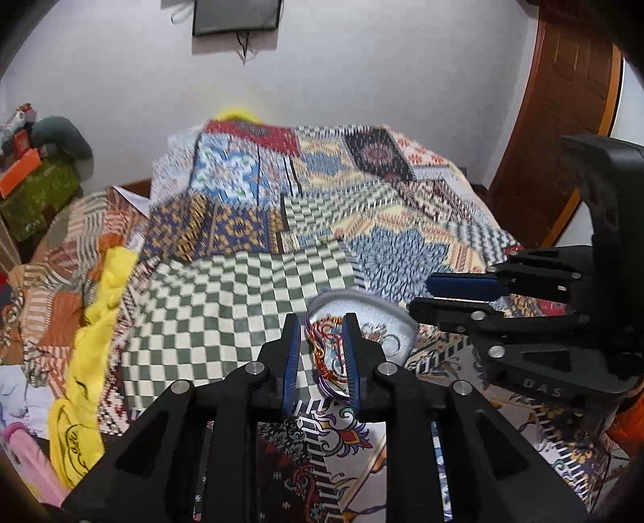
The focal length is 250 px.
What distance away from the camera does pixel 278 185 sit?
0.44 meters

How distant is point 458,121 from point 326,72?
3.359ft

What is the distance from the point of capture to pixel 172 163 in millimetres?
392

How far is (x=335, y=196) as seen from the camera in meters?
0.46

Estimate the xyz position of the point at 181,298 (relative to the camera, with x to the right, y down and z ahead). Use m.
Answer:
(-0.145, 0.040, 0.222)

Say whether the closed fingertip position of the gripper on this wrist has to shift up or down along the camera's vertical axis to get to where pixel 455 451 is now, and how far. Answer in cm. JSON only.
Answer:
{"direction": "down", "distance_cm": 1.8}

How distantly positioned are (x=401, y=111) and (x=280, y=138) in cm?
107.0

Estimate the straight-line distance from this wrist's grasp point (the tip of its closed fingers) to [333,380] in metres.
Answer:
0.07

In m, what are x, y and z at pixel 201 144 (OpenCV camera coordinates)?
(-0.239, -0.227, 0.408)

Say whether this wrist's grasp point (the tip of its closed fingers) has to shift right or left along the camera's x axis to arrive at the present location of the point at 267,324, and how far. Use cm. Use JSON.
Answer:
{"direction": "left", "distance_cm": 5.2}

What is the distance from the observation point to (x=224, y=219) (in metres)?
0.36

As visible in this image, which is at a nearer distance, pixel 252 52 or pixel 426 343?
pixel 426 343

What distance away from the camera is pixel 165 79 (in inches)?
30.63

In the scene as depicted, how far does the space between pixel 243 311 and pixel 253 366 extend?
161mm

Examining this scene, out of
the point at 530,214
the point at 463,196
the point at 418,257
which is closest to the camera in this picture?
the point at 418,257

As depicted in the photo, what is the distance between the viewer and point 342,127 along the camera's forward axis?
0.69 metres

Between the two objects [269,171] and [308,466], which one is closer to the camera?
[308,466]

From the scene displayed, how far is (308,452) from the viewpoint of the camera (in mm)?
150

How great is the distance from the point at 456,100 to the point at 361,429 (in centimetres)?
185.2

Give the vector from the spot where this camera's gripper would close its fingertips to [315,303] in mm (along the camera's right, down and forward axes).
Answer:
(-6, 5, 87)

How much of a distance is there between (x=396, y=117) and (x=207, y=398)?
1.61m

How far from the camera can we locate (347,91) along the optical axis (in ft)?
3.68

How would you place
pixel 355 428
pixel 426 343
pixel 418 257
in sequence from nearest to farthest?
pixel 355 428 < pixel 426 343 < pixel 418 257

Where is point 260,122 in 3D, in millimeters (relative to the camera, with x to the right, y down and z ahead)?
(-329, -726, 1136)

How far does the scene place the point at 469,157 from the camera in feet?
5.39

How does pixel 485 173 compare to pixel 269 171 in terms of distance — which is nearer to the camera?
pixel 269 171

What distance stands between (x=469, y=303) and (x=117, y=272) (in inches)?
18.27
